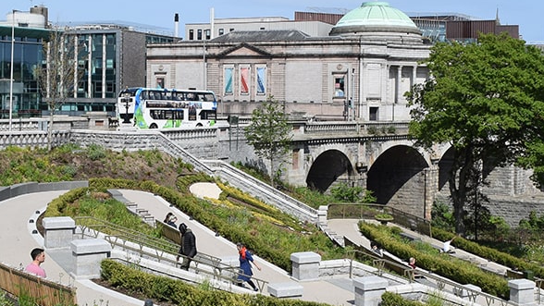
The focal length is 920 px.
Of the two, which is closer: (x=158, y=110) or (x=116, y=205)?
(x=116, y=205)

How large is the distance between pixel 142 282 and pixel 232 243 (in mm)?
11542

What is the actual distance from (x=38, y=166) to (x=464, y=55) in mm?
24672

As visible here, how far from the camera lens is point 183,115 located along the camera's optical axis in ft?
217

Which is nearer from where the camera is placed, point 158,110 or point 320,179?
point 158,110

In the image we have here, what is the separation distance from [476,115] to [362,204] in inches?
379

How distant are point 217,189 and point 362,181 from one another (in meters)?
28.6

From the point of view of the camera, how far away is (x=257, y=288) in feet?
80.7

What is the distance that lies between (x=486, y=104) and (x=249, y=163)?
65.4 ft

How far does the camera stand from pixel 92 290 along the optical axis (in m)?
22.3

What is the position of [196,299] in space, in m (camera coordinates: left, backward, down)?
(1.70, -20.72, 3.29)

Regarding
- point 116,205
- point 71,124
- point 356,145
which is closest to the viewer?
point 116,205

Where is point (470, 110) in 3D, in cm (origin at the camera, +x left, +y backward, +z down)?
(-1098, -5107, -235)

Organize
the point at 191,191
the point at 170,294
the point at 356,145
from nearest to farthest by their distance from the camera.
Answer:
the point at 170,294 → the point at 191,191 → the point at 356,145

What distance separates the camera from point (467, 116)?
166 ft

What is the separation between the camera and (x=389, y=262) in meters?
35.4

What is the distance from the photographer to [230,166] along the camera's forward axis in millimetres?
55234

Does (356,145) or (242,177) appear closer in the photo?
(242,177)

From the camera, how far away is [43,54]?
79.1 meters

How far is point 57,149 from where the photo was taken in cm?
4657

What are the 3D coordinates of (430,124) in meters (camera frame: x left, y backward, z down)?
(-9.20, -53.54, -1.66)

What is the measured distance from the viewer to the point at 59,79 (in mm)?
72561

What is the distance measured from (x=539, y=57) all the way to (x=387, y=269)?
72.1 ft
